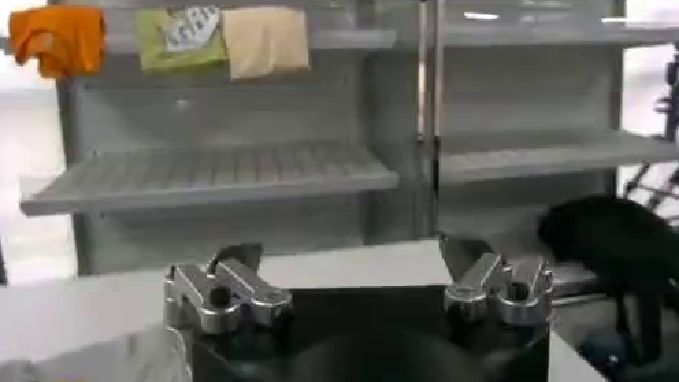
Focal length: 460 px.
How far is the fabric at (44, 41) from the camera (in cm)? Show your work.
Actual size ~ 19.0 cm
Edges: (10, 41), (103, 41)
Size in the image = 103 - 10 = 93 px
Distance from the camera = focal length * actual size / size in the image = 460 * 19.0 / 93 = 94.0 cm
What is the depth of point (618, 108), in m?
1.727
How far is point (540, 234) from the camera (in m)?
1.579
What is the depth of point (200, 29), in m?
1.039
